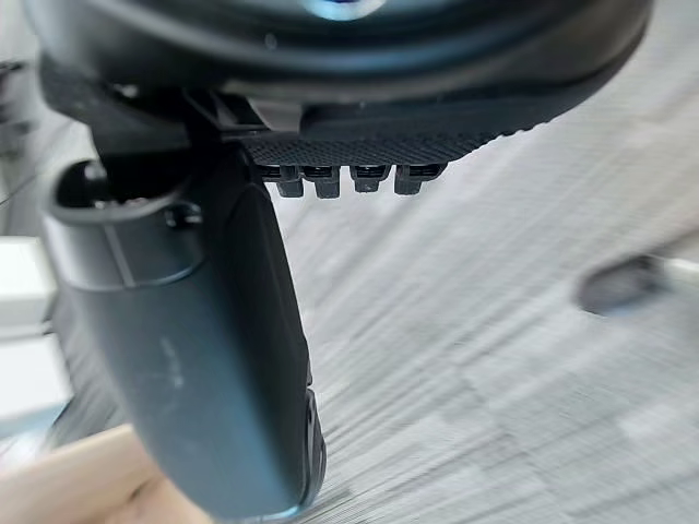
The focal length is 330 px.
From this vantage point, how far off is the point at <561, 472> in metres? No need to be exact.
0.56m.
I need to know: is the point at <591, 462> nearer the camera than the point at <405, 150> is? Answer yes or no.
No.
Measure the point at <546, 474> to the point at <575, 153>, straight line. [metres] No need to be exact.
0.54m.
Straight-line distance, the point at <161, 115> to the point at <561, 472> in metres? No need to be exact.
0.73m.
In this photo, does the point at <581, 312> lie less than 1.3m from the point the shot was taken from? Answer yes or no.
Yes.
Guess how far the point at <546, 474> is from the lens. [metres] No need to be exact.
0.57m.
